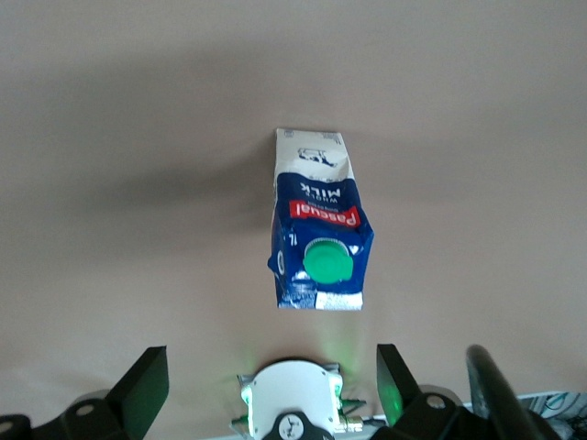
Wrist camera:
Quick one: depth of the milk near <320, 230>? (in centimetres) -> Close to 26.0 cm.
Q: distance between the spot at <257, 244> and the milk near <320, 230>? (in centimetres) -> Straight line: 24.5 cm.
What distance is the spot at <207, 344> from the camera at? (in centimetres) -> About 59.3 cm from the camera.
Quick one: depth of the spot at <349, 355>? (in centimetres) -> I'd estimate 63.9 cm.
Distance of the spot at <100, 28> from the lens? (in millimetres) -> 343 mm, roughly.
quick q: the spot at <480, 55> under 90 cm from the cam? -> yes
